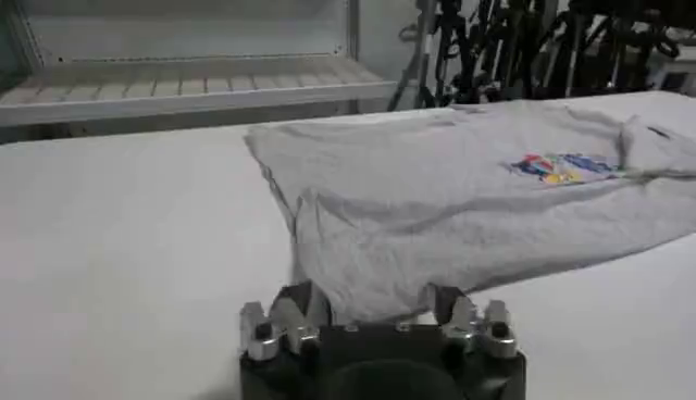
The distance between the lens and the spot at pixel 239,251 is 11.2 in.
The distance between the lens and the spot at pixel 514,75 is 54.4 in.
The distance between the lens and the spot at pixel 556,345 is 8.7 in.
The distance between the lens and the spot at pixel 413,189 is 14.7 in.
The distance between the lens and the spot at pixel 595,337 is 8.9 in.
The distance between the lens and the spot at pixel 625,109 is 25.9 in.
